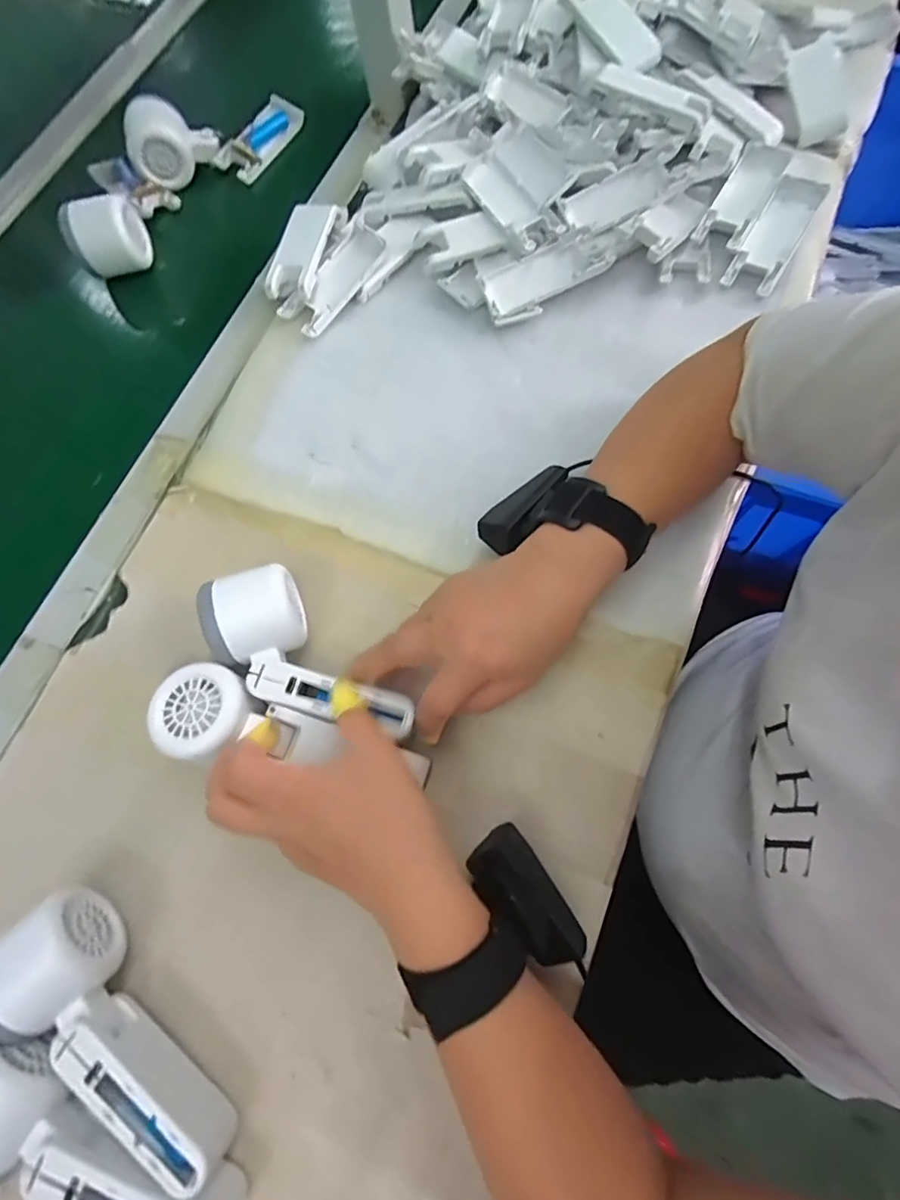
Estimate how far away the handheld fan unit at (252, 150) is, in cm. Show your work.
Edge pixels: (123, 123), (304, 123)
True size ~ 17.5 cm
Apparent size = 304 - 123 = 181 px
Focal length ~ 540 px
Depth = focal length * true size / apparent size = 540 * 17.5 / 181 = 52.2 cm
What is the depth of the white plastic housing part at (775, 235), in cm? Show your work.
Edge pixels: (820, 182), (757, 295)
True size ~ 10.4 cm
Apparent size = sqrt((820 - 757)**2 + (295 - 182)**2) = 129 px
Depth = focal length * true size / apparent size = 540 * 10.4 / 129 = 43.5 cm
